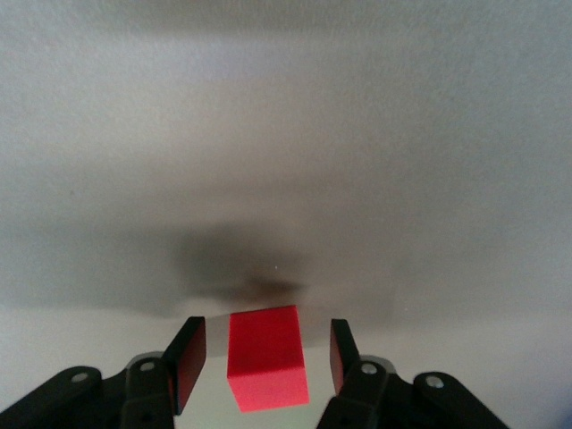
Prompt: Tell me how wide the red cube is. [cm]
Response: About 3.5cm.

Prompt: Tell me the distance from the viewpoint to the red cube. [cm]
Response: About 15.6cm.

